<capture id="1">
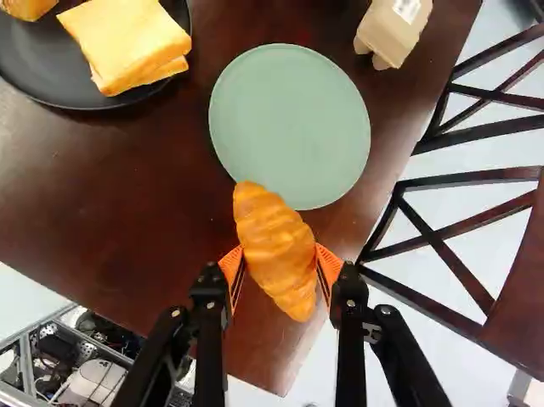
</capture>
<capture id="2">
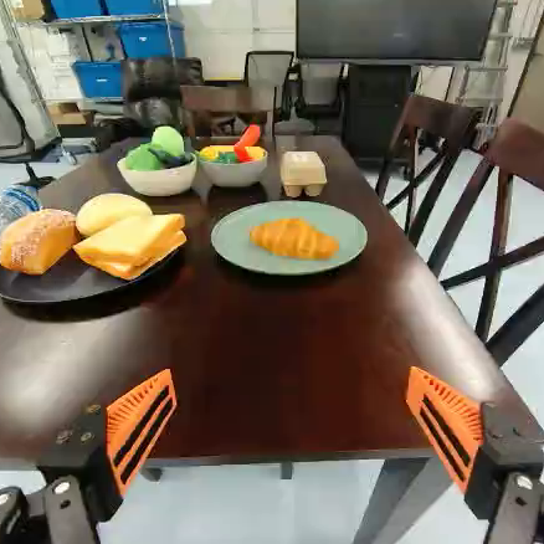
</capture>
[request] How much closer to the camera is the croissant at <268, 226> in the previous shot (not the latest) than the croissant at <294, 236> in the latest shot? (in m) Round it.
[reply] 0.27 meters
